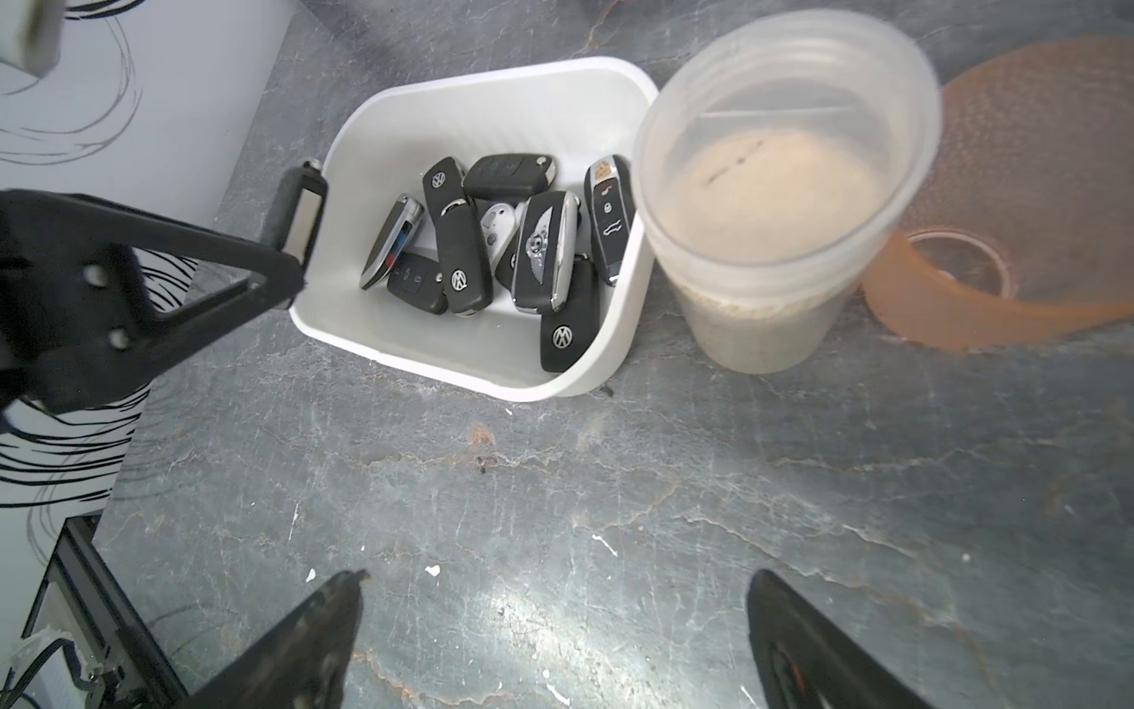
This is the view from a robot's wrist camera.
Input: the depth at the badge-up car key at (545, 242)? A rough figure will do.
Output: 23 centimeters
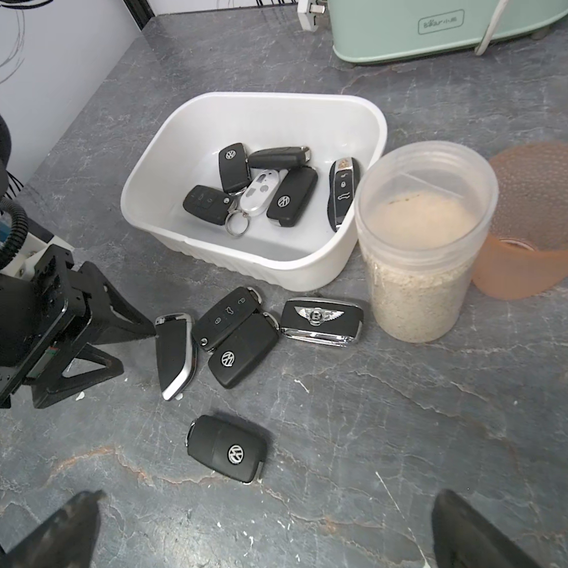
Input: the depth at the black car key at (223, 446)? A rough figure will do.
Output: 26 centimeters
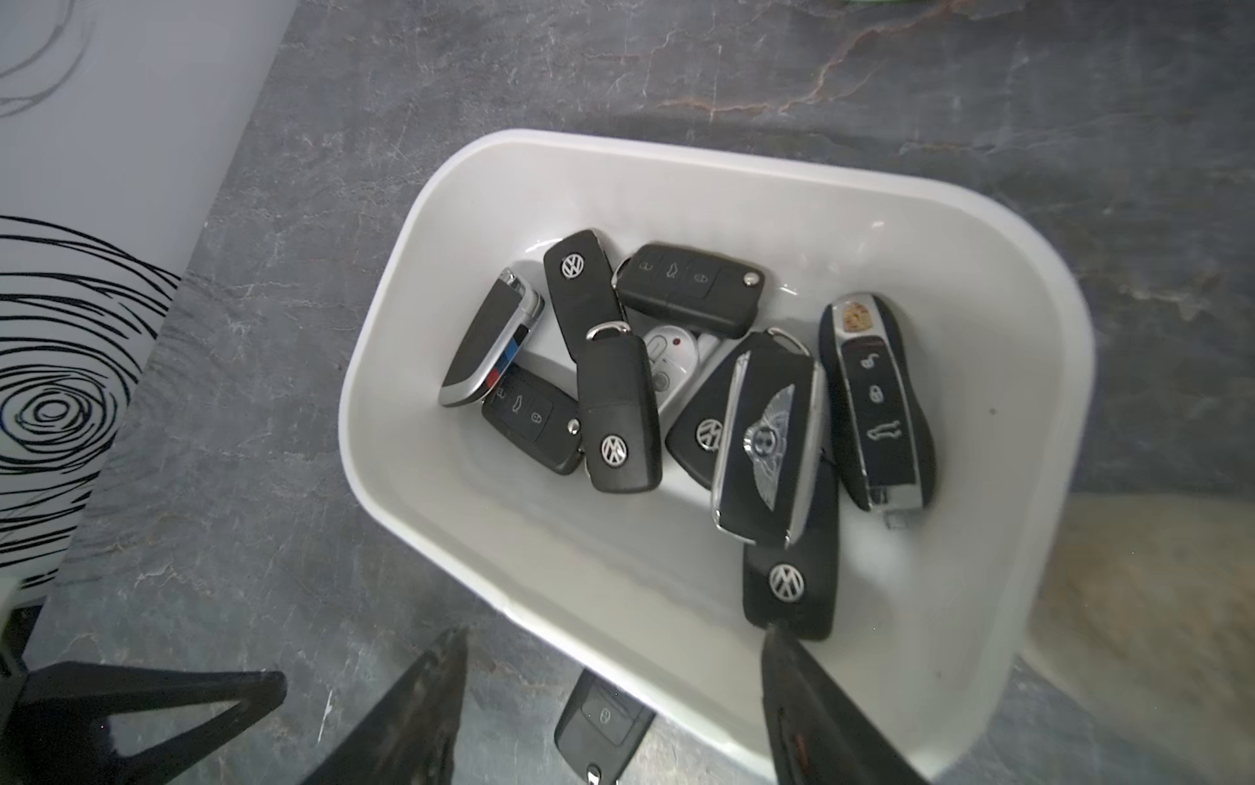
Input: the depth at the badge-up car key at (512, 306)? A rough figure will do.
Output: 23 centimeters
